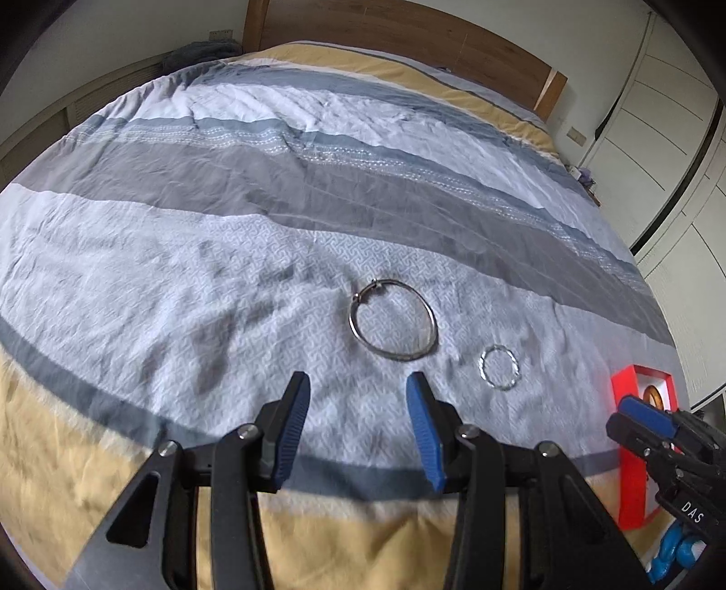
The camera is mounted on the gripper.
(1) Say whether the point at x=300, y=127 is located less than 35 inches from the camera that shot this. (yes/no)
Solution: Yes
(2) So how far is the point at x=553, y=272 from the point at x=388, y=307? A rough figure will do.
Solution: I get 10 inches.
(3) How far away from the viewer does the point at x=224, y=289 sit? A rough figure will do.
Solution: Around 7 inches.
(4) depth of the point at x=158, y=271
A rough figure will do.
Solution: The depth is 7 inches.
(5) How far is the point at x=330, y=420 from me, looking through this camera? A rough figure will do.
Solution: Depth: 6 inches.
